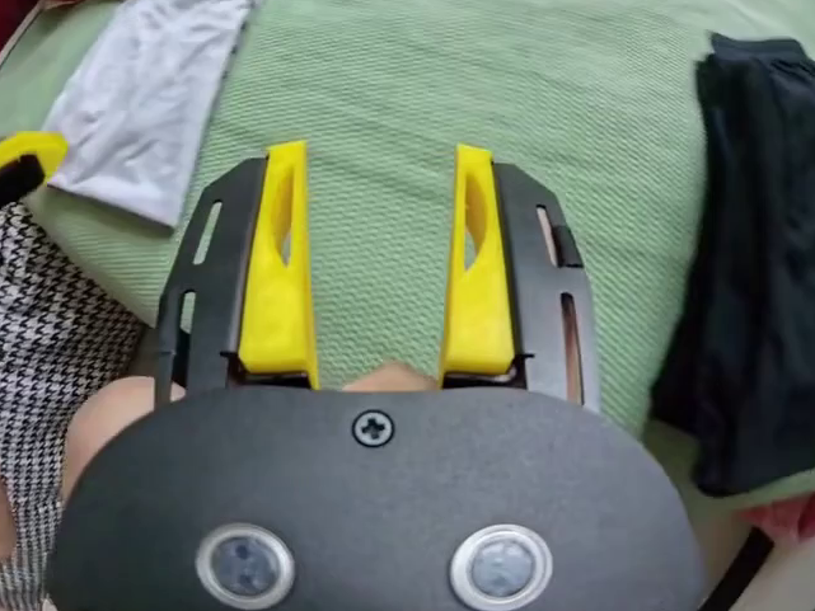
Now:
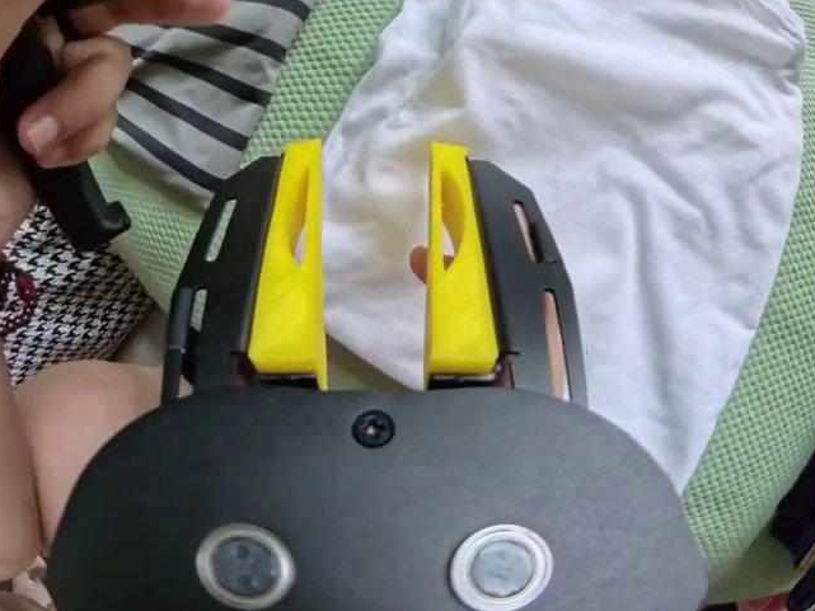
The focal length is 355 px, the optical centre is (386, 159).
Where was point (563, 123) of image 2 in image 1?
[366, 140]
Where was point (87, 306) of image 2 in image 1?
[68, 367]
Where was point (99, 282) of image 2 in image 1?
[77, 342]
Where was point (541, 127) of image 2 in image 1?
[352, 145]
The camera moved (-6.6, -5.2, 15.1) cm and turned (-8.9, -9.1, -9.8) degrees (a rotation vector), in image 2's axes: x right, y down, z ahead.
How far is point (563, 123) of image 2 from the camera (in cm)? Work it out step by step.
Same point in image 1: (366, 140)
Lens distortion: too large to triangulate
Depth by eye: about 20.9 cm
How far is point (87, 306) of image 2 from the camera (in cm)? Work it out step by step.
Same point in image 1: (68, 367)
Lens distortion: too large to triangulate
Depth by eye: about 55.9 cm
